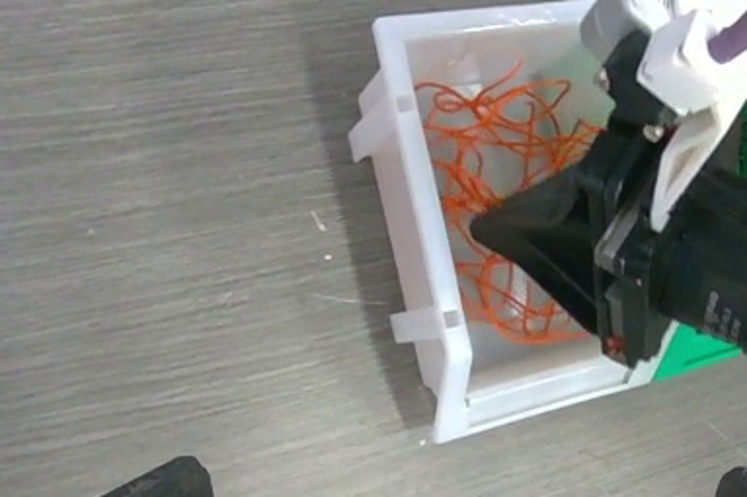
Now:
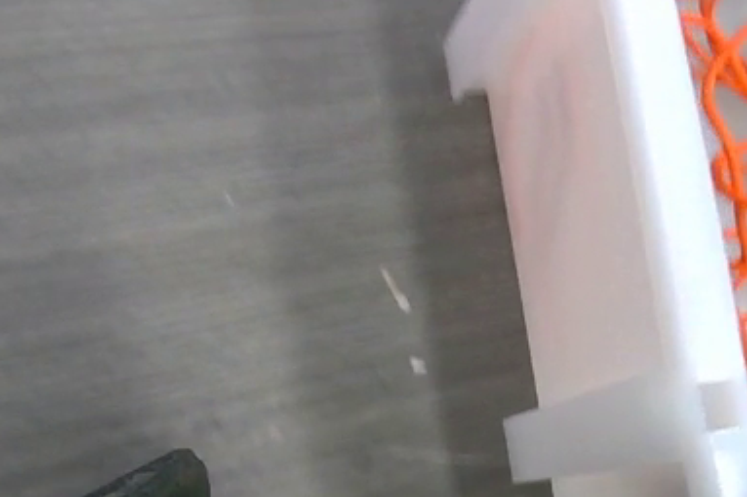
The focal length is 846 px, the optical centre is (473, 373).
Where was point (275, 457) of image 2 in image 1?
[263, 295]
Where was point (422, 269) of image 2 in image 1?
[331, 211]
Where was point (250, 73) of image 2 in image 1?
[250, 113]
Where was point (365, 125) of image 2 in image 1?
[305, 139]
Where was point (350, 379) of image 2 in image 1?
[296, 262]
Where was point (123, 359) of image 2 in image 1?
[196, 250]
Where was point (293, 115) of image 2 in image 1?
[270, 135]
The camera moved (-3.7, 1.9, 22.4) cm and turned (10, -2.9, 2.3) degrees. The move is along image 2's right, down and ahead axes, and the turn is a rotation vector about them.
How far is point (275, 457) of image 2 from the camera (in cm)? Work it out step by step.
In image 1: (263, 295)
Lens distortion: small
With the camera's turn undone = (263, 295) rotated by (-10, 2.9, -2.3) degrees = (308, 451)
Shift in x = 308 - 275 = 33 px
Pixels from centre = 308 - 473 = -165 px
Depth = (focal length · move right - pixels from centre · move ahead) / shift = (846 · (-3.7) - (-165) · 22.4) / 33 = (-3130.2 - (-3696)) / 33 = 565.8 / 33 = 17.1 cm
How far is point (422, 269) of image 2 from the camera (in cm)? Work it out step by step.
In image 1: (331, 211)
Lens distortion: small
With the camera's turn undone = (331, 211) rotated by (-10, 2.9, -2.3) degrees = (374, 366)
Shift in y = 366 - 269 = 97 px
Pixels from centre = 366 - 373 = -7 px
Depth = (focal length · move down - pixels from centre · move ahead) / shift = (846 · 1.9 - (-7) · 22.4) / 97 = (1607.4 - (-156.8)) / 97 = 1764.2 / 97 = 18.2 cm
